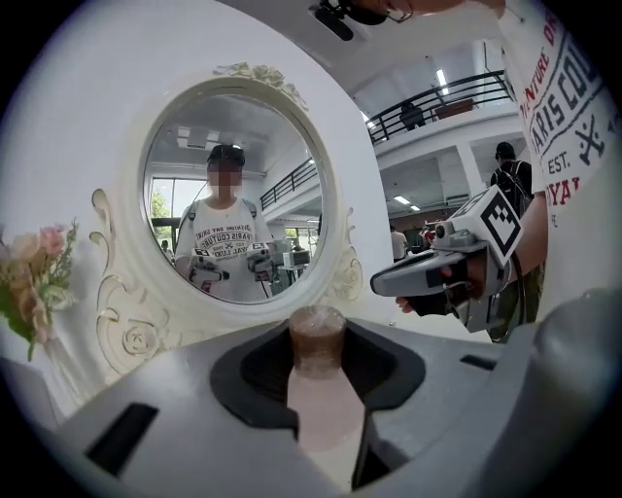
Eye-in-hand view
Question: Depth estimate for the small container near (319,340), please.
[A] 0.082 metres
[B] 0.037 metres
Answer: A

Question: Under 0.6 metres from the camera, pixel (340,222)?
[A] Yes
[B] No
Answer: A

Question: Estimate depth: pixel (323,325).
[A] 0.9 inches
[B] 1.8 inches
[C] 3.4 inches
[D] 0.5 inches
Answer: C

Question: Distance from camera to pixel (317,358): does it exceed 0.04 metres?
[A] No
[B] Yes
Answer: B

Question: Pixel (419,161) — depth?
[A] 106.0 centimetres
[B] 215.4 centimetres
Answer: B

